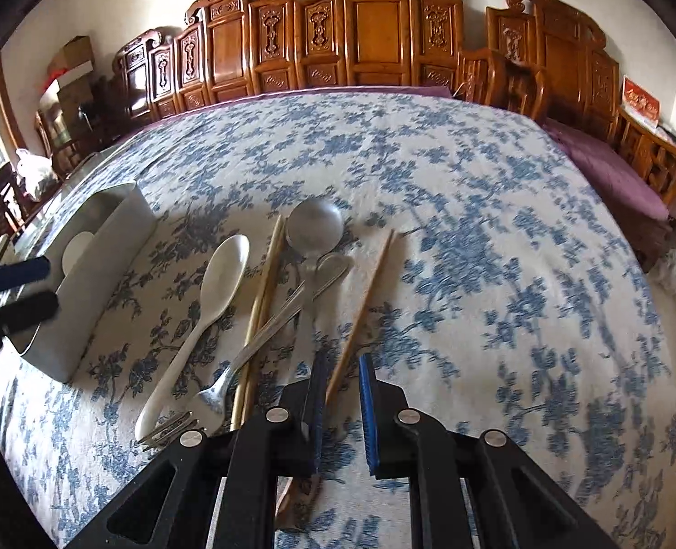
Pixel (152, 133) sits 540 mm from the camera.
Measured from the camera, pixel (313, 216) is 206 mm away.
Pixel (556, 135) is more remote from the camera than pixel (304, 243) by 373 mm.
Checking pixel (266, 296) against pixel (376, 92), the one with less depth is pixel (266, 296).
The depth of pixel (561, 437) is 98 mm.
